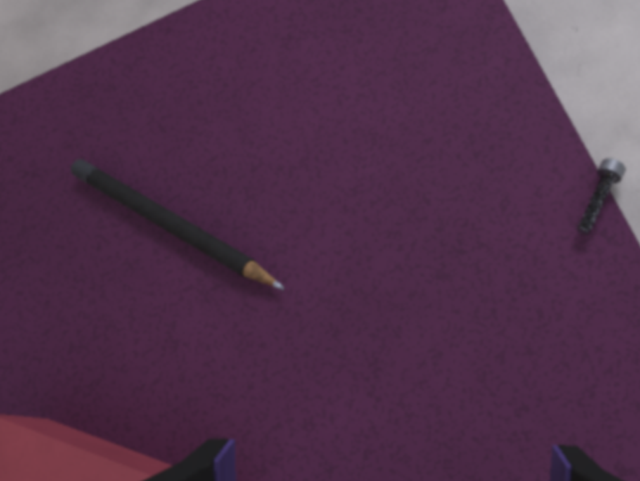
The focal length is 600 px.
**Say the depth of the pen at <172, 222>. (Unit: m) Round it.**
0.26 m

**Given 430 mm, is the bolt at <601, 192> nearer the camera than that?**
Yes

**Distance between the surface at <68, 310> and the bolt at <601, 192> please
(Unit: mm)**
218 mm

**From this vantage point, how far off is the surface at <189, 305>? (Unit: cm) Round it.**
25 cm

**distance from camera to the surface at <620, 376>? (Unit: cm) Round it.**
19 cm

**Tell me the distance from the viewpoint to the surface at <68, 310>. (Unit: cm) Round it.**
27 cm

